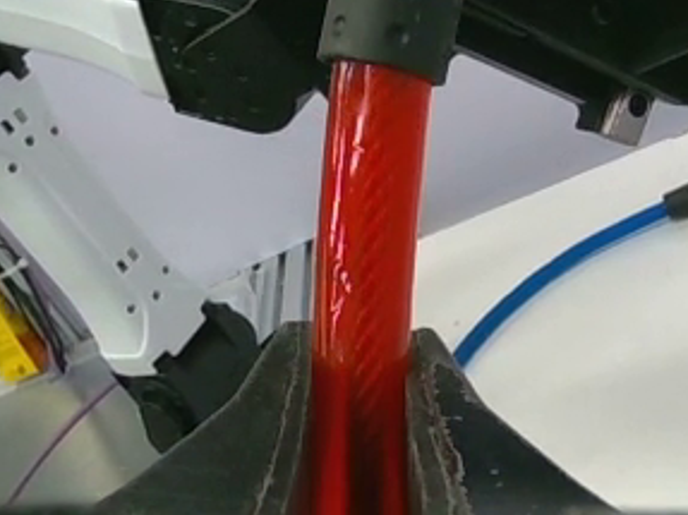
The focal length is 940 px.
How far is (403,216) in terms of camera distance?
4.81 inches

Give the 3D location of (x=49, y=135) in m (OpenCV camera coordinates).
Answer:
(-0.165, -0.069, 0.530)

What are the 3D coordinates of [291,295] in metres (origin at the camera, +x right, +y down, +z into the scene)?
(-0.048, 0.035, 0.880)

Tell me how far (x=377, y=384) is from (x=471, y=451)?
31mm

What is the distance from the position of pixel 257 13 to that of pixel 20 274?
2.284 feet

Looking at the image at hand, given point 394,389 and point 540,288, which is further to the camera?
point 540,288

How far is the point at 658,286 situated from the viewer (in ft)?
2.17

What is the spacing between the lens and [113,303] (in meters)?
0.56

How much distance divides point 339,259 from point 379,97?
0.02 m

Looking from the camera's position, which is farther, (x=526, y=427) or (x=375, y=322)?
(x=526, y=427)

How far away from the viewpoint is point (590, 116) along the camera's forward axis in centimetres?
23.8

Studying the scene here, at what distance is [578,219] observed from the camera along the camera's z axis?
2.519 feet

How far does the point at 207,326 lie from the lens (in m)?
0.60

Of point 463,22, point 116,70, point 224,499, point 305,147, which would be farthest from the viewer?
point 305,147

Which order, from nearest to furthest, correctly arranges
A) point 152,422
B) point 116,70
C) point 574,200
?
point 116,70
point 152,422
point 574,200

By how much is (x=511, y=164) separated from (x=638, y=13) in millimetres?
697

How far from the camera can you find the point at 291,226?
94.2cm

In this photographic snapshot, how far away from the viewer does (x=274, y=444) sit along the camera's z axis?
9.5 centimetres

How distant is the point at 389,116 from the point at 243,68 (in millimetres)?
217

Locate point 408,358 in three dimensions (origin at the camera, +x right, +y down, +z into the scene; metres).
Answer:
(0.009, 0.013, 0.125)

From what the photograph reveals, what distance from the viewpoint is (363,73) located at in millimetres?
121

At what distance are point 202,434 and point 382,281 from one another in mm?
34

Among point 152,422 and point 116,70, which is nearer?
point 116,70
